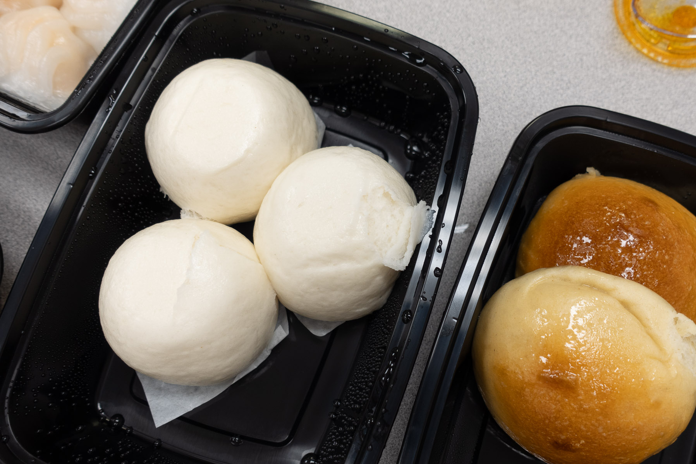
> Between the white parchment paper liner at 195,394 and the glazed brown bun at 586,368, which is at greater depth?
That would be the white parchment paper liner.
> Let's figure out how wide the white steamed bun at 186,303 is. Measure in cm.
I'd say 6.8 cm.
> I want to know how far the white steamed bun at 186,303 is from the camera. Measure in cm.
Roughly 18.2 cm from the viewpoint.
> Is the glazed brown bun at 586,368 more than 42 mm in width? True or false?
True.
